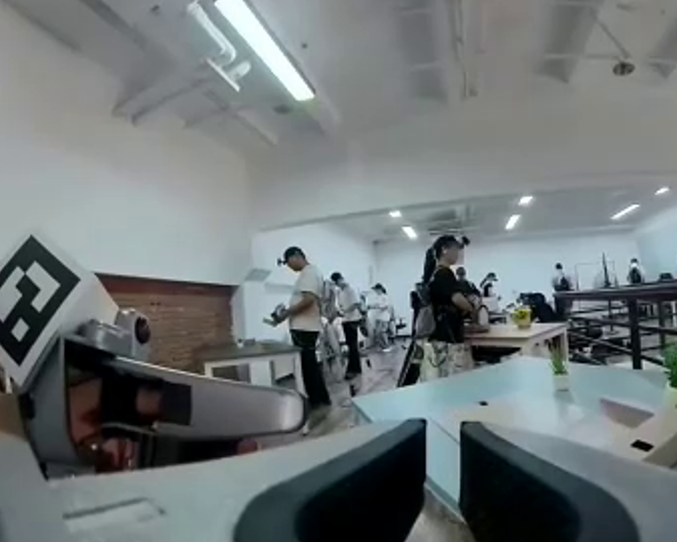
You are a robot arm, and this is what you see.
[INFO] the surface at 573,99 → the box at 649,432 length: 4.0m
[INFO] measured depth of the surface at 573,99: 2.6m
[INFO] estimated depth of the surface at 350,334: 4.9m
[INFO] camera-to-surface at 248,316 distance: 4.1m
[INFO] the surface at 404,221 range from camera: 5.2m
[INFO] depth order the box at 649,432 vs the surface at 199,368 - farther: the surface at 199,368
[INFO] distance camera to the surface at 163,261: 3.1m
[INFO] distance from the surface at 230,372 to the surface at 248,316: 0.7m
